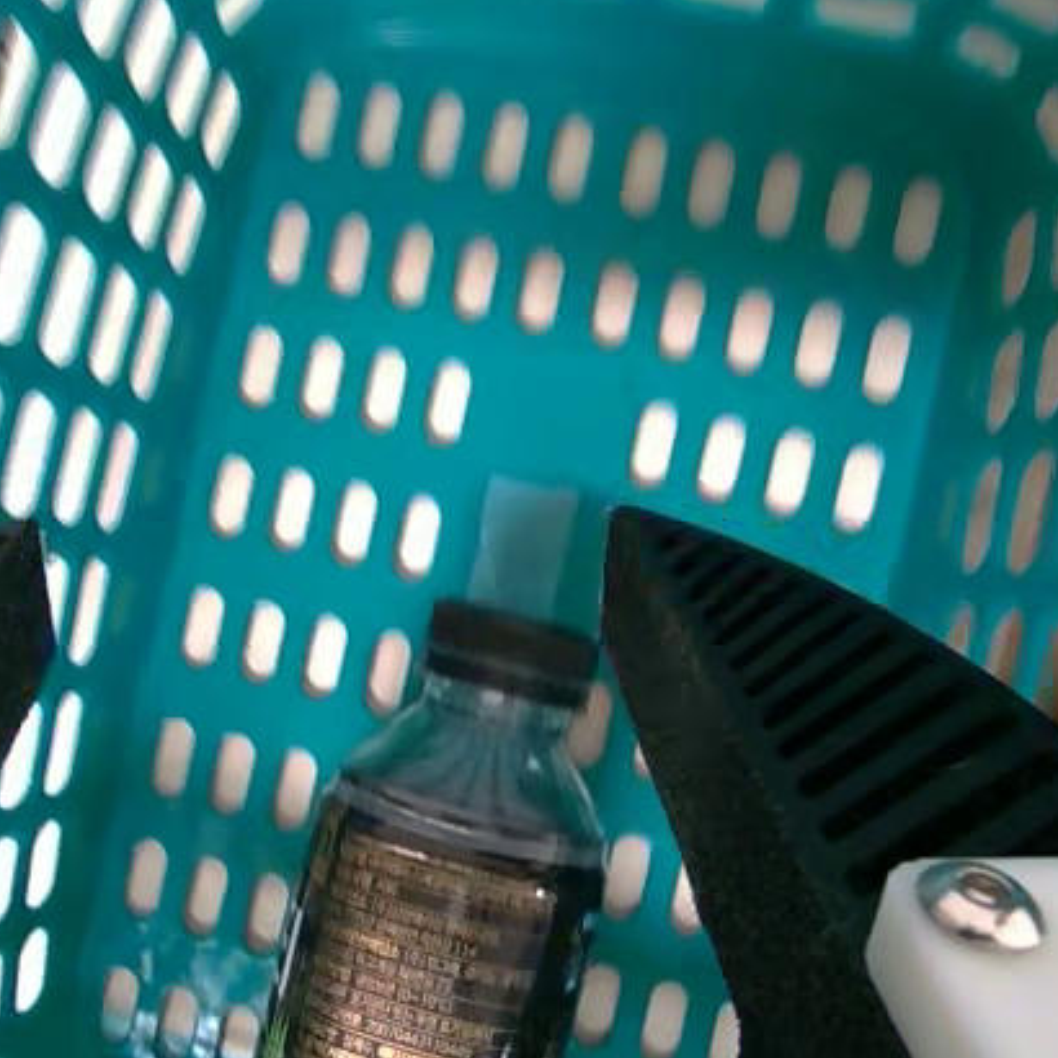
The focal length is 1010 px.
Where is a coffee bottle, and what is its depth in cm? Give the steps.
Pixel: (432, 963)
Edges: (306, 880), (585, 945)
Size in pixels = √((585 − 306)² + (945 − 880)²) = 286 px
Physical size ≈ 6.2 cm
Depth = focal length × physical size ÷ size in pixels = 1010 × 6.2 ÷ 286 = 21.9 cm
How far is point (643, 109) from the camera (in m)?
0.269
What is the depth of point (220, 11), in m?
0.257
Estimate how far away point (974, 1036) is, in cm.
6.2
